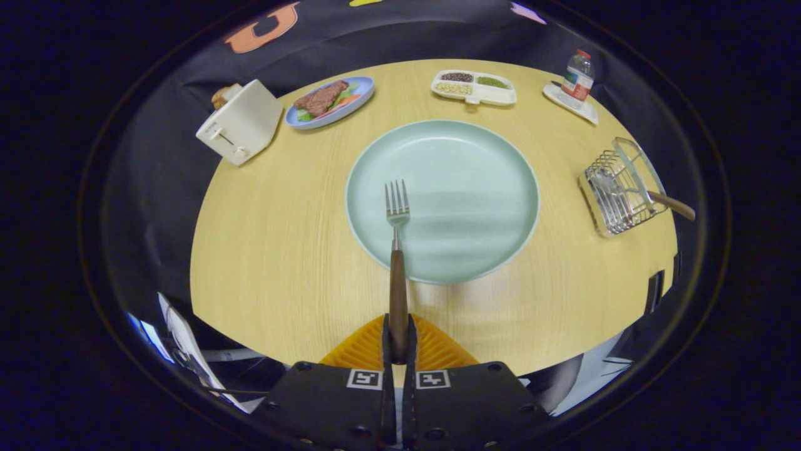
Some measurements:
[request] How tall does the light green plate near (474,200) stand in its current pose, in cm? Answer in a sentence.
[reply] I'd say 2 cm.
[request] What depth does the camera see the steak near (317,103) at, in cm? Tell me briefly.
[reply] Around 29 cm.
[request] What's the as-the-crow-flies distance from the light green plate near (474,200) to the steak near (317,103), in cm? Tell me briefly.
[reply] Estimated: 37 cm.
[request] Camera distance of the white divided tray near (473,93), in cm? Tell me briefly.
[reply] 26 cm.
